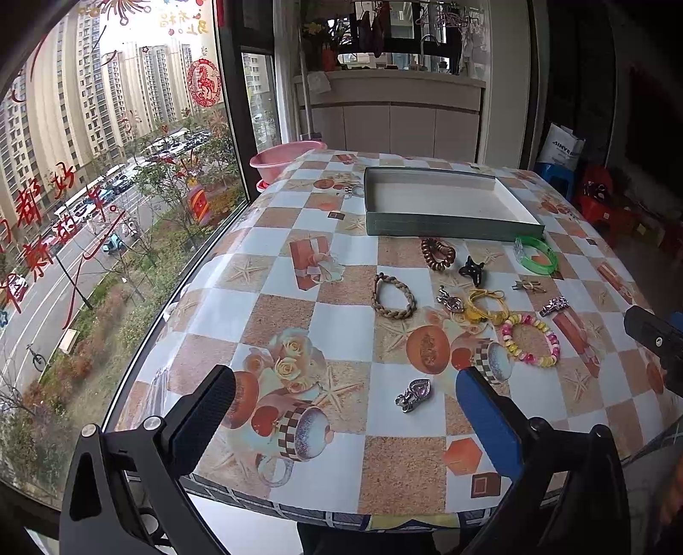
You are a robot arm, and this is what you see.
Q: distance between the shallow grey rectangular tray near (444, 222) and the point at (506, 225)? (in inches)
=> I get 4.0 in.
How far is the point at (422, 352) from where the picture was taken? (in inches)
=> Its depth is about 9.0 in.
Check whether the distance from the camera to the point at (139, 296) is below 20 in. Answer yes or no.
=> no
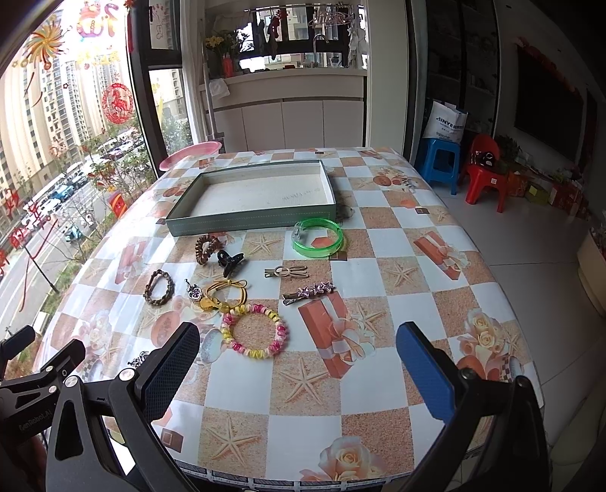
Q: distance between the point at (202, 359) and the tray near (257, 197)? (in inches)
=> I get 12.8 in.
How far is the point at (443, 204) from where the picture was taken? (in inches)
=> Its depth is about 15.7 in.
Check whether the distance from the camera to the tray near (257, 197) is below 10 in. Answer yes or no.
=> no
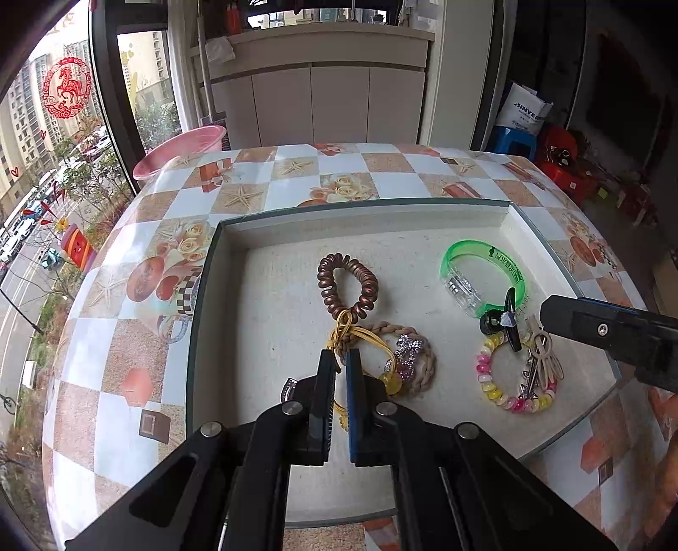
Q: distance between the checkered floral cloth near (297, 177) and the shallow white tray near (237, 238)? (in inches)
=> I get 5.5 in.
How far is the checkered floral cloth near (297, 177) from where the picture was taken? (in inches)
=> Its depth is about 11.9 in.
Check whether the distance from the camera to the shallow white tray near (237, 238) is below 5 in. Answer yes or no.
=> no
